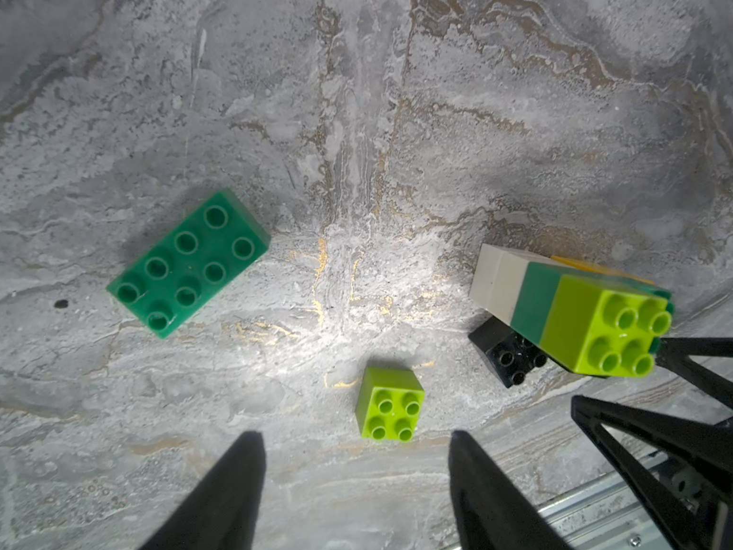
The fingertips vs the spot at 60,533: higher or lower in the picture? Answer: Higher.
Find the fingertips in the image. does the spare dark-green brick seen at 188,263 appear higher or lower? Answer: Higher.
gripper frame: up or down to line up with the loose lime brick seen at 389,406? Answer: Down.
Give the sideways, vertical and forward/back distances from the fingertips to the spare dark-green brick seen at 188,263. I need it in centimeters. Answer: 7.3 cm to the left, 2.8 cm up, 6.3 cm forward.
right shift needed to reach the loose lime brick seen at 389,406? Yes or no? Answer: Yes.
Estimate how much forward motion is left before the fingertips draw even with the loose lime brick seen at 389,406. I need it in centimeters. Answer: 6.3 cm.
